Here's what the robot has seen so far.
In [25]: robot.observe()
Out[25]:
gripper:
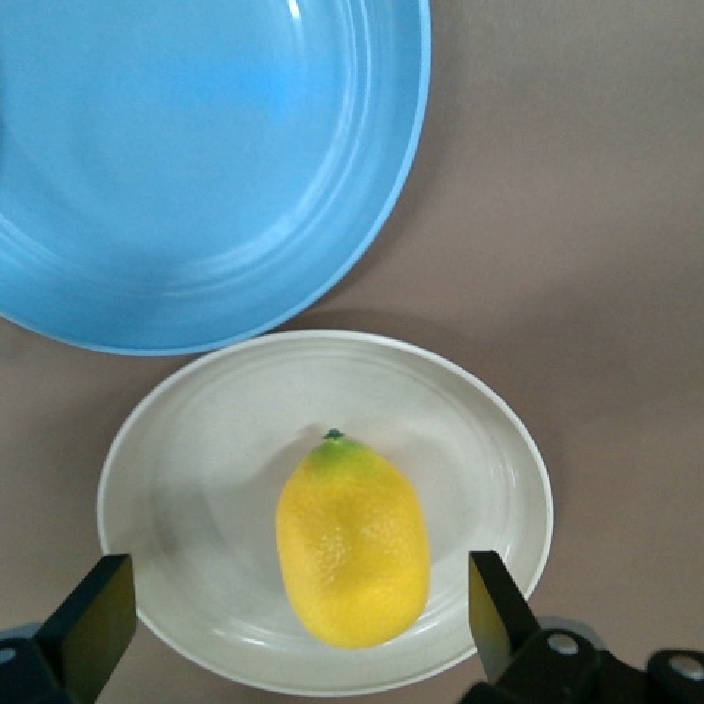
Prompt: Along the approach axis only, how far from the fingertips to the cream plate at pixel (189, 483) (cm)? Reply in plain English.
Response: Measured along the approach axis, the fingertips are short of the cream plate at pixel (189, 483) by 8.9 centimeters.

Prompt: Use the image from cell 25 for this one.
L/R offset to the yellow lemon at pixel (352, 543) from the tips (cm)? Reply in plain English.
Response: The side offset from the fingertips to the yellow lemon at pixel (352, 543) works out to 1.5 centimeters to the right.

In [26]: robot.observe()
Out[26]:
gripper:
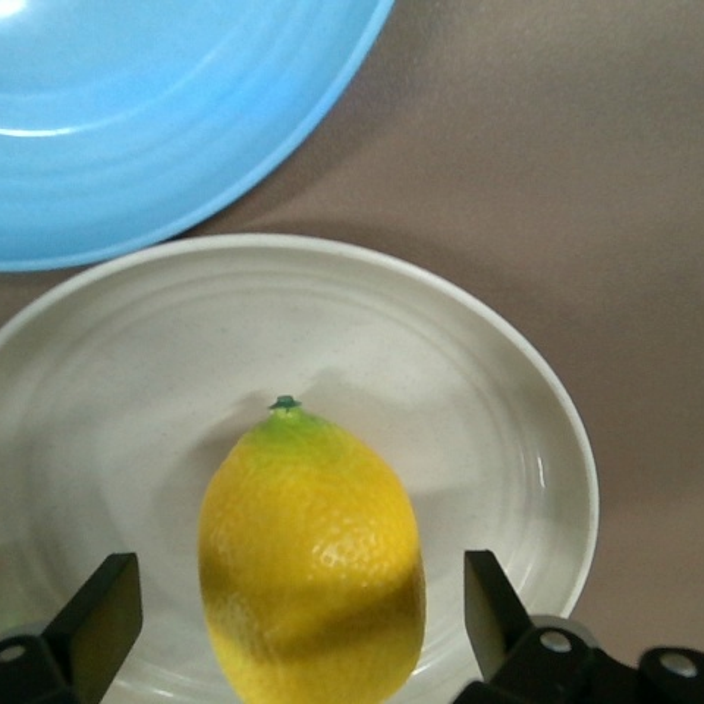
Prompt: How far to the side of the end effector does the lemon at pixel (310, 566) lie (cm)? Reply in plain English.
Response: The side-to-side move that centers the gripper on the lemon at pixel (310, 566) is 0.4 centimeters to the right.

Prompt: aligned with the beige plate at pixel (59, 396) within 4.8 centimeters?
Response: no

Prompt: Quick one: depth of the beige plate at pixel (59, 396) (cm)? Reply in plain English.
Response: The beige plate at pixel (59, 396) is at a depth of 16.0 centimeters.

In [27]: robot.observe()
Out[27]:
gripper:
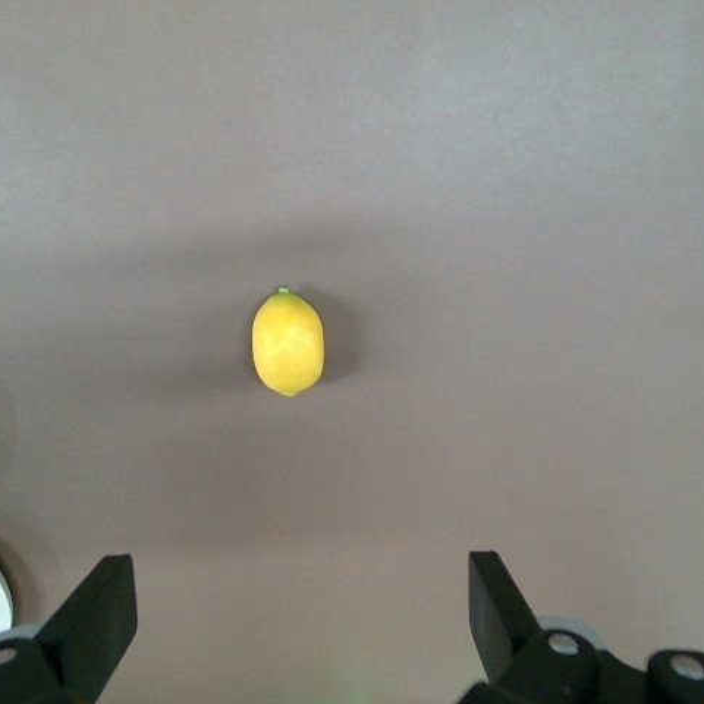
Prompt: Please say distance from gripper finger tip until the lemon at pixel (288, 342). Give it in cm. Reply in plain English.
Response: Measured from the fingertips, the lemon at pixel (288, 342) is 30.4 centimeters away.

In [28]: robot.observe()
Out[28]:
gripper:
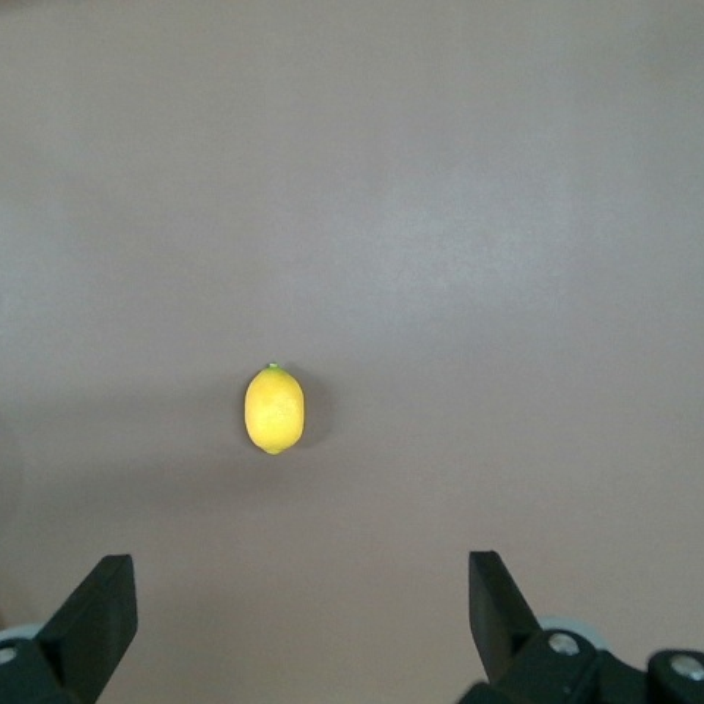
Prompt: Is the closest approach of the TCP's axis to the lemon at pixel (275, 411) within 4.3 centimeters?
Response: no

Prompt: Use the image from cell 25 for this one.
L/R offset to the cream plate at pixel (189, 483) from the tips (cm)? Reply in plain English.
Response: Taken left-right from the claw, the cream plate at pixel (189, 483) is located 5.6 centimeters to the left.

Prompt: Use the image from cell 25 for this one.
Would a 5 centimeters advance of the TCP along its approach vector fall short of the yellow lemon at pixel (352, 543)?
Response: no

